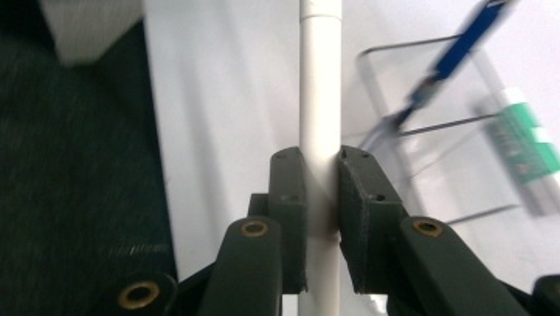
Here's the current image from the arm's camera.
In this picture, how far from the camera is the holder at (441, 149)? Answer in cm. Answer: 25 cm
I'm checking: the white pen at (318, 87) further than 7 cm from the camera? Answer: Yes
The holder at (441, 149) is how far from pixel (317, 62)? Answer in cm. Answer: 19 cm
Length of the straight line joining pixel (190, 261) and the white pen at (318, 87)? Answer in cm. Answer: 16 cm
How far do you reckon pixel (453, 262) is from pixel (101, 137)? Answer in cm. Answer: 26 cm
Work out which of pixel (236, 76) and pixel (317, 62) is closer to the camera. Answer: Pixel (317, 62)
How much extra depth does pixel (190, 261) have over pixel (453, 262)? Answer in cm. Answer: 15 cm
